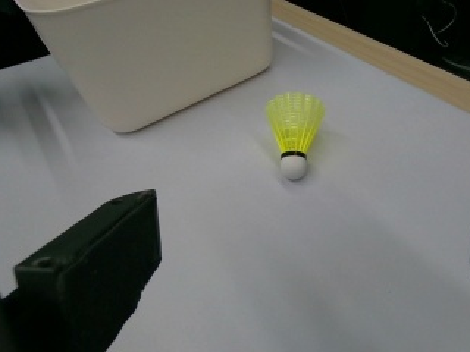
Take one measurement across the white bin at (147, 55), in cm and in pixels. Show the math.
Actual size: about 24.1 cm
Opposite edges: (60, 66), (268, 66)
Size in pixels = 268 - 60 = 208 px
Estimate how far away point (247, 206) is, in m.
0.303
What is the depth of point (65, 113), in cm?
41.2
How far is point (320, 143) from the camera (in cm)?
35.6
